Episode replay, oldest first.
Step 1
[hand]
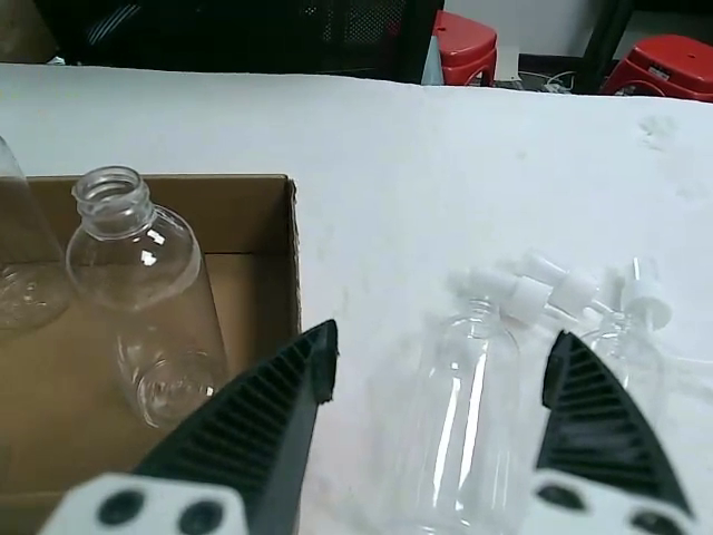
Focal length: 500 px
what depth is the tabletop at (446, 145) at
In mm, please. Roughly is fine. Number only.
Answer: 428
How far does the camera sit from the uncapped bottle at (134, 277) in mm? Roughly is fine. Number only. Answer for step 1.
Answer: 181
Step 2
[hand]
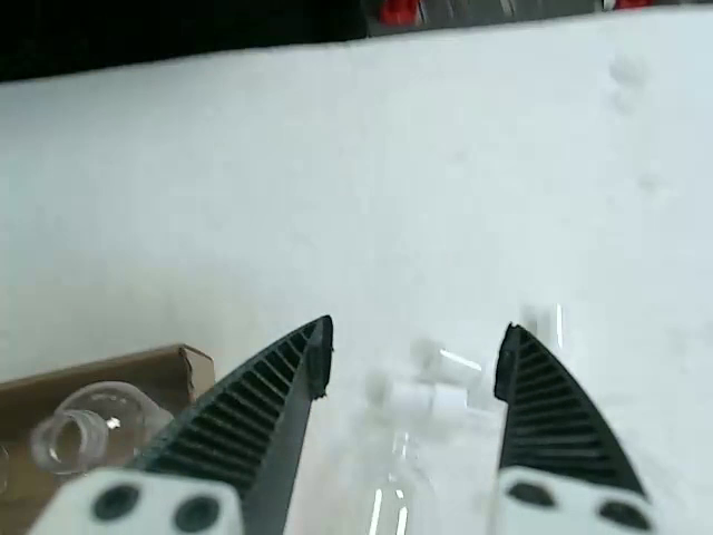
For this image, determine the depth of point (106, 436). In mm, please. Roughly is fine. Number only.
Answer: 175
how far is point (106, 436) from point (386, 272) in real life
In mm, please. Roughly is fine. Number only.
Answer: 187
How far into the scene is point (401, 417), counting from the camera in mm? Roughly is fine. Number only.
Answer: 287
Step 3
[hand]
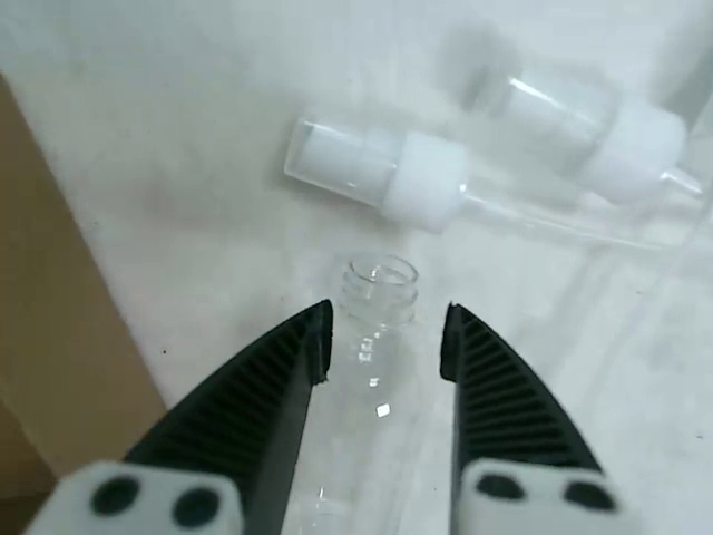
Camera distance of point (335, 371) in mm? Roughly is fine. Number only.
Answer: 176
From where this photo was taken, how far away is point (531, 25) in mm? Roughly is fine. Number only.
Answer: 130
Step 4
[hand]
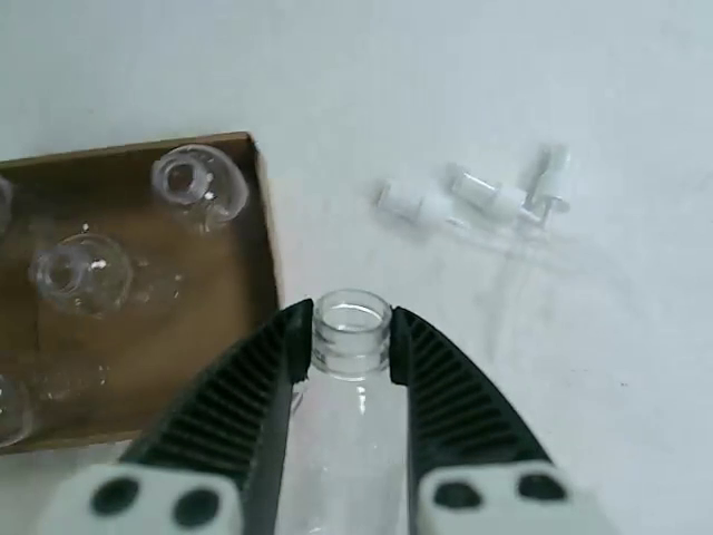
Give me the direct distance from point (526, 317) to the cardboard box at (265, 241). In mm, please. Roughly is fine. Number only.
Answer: 176
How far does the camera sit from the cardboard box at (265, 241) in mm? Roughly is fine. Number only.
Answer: 321
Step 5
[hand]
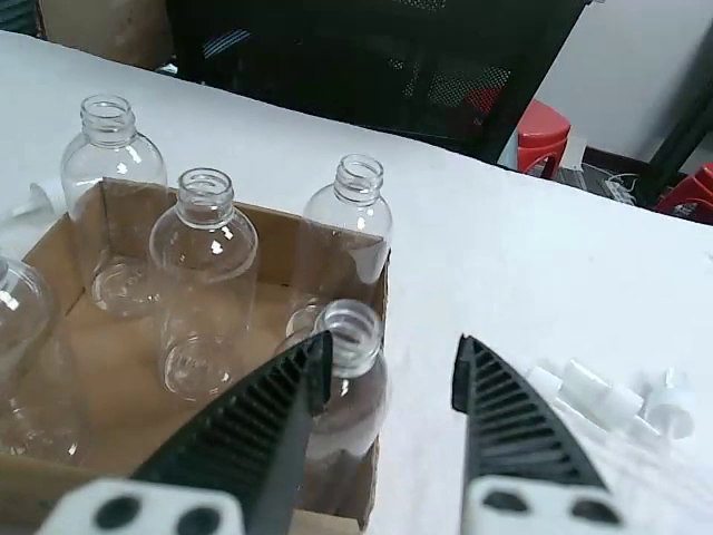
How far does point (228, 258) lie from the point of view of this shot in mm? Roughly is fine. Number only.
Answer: 215
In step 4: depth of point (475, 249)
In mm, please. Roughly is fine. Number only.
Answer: 331
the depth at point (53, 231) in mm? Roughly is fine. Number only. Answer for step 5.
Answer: 255
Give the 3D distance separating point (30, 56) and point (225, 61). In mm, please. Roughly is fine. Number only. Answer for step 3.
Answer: 54
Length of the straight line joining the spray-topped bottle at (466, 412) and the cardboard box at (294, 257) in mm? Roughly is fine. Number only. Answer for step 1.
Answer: 114
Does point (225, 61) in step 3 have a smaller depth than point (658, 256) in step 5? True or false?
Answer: True.
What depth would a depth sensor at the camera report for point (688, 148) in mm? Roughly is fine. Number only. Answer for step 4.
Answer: 347
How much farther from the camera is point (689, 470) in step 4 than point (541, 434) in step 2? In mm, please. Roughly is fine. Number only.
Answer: 233
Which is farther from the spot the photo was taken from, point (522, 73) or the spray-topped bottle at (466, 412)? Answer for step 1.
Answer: point (522, 73)
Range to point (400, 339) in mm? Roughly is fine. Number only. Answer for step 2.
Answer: 304
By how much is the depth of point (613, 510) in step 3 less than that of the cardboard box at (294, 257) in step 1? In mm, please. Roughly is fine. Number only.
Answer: 162
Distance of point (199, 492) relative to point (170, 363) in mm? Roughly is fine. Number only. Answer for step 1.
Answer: 151
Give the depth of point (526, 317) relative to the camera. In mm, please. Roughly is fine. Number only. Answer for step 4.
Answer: 328
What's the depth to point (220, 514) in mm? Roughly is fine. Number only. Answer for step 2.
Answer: 71
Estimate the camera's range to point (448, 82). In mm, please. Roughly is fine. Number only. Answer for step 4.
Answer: 344
